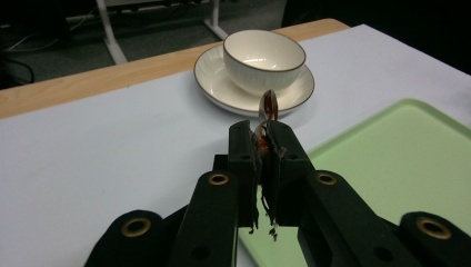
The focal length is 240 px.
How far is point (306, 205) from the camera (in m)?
0.075
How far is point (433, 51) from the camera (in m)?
0.885
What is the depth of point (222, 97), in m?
0.353
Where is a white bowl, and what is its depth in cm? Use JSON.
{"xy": [263, 56], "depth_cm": 37.4}
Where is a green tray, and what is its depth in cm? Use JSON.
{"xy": [399, 157], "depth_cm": 31.3}
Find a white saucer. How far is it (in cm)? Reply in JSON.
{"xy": [226, 95], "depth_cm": 35.7}
